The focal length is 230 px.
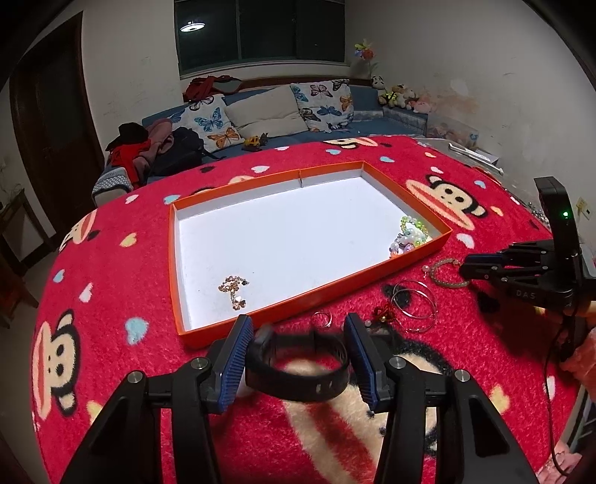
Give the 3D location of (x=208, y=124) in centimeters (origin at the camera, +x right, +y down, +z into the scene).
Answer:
(-64.5, -95.5, 132.9)

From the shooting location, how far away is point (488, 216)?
11.74 inches

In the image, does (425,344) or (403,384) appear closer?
(403,384)

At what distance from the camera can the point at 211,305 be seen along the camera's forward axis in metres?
0.195

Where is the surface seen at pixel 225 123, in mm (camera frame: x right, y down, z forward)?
(-536, -993, 1397)

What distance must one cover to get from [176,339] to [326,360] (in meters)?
0.129

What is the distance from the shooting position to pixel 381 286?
0.212 m

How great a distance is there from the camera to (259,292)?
0.206m

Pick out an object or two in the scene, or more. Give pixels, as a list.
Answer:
- small ring (321, 319)
- gold chain (233, 290)
- black wristband (298, 376)

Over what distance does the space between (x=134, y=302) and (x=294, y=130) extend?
5.649 feet

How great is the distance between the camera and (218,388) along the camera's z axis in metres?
0.066

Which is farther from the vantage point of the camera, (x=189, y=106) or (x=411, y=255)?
(x=189, y=106)

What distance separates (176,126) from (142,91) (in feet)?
1.730

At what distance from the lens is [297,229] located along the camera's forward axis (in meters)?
0.264

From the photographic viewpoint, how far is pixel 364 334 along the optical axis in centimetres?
9.5

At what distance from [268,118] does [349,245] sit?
167.2 centimetres

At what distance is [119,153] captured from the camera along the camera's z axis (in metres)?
0.897

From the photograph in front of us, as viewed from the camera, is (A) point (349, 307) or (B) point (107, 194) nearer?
(A) point (349, 307)
